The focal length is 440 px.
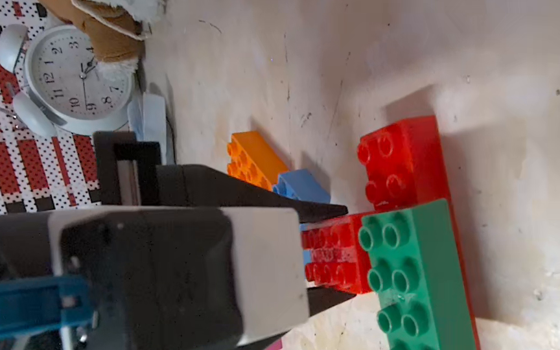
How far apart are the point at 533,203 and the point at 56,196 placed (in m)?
0.761

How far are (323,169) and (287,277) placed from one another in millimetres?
164

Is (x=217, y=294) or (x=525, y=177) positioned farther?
(x=525, y=177)

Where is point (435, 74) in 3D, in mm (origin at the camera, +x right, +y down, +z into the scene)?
(66, -39, 181)

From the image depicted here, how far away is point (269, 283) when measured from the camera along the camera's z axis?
0.361 feet

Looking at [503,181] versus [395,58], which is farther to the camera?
[395,58]

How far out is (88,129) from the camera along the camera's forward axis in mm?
609

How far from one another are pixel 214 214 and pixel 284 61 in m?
0.202

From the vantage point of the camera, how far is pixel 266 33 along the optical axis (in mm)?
308

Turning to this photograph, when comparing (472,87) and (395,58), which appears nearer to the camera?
(472,87)

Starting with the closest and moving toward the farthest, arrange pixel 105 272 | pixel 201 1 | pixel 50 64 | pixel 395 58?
pixel 105 272 < pixel 395 58 < pixel 201 1 < pixel 50 64

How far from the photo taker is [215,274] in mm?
103

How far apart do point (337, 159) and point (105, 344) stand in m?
0.178

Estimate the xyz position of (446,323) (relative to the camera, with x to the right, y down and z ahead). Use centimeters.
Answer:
(6.5, 5.4, 15.7)

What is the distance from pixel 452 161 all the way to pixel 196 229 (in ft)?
0.386

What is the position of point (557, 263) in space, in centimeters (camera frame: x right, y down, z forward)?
(9.8, 2.8, 13.6)

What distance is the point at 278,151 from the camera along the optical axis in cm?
32.3

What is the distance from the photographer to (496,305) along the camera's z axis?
0.162 meters

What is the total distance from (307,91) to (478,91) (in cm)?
12.8

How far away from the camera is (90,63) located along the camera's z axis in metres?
0.606

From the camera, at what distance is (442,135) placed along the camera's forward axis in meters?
0.180

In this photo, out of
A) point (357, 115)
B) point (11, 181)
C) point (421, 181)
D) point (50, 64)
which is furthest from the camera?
point (11, 181)

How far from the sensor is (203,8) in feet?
1.312
